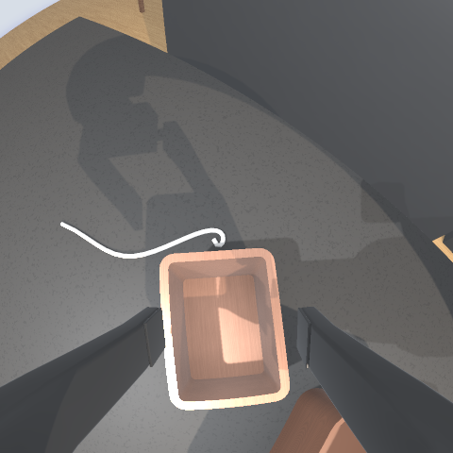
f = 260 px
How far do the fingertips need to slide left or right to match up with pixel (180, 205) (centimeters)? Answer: left: 5.9 cm
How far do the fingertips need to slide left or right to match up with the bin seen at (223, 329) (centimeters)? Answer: left: 1.2 cm
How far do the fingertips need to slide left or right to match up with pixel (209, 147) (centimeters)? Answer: left: 3.3 cm
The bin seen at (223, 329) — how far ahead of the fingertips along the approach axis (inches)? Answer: 3.6 in
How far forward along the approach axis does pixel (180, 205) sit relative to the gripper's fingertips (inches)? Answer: 5.2 in
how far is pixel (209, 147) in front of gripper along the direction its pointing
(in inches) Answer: 6.4 in
